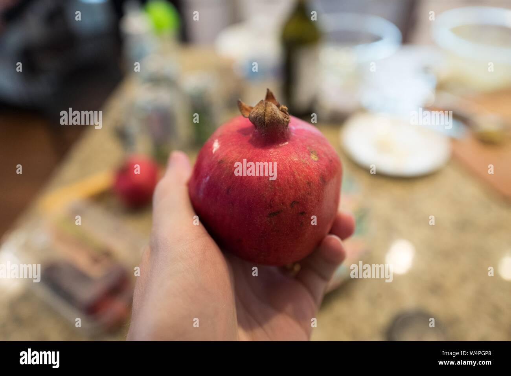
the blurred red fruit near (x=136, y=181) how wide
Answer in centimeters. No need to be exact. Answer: 7cm
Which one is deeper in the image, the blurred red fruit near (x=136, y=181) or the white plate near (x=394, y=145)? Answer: the white plate
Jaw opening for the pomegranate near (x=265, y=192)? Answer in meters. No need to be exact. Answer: 0.10m
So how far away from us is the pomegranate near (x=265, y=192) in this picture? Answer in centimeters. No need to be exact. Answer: 28cm
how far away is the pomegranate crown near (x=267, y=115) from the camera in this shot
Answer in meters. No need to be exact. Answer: 0.29m
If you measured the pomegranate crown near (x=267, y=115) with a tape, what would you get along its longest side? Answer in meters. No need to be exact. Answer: 0.04m
